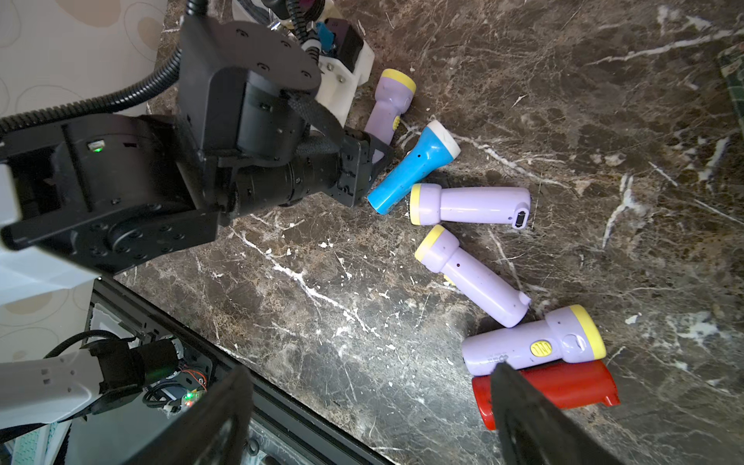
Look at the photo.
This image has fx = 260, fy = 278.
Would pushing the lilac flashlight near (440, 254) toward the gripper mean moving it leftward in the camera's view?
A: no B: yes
B
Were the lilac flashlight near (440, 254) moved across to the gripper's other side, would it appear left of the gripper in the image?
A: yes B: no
A
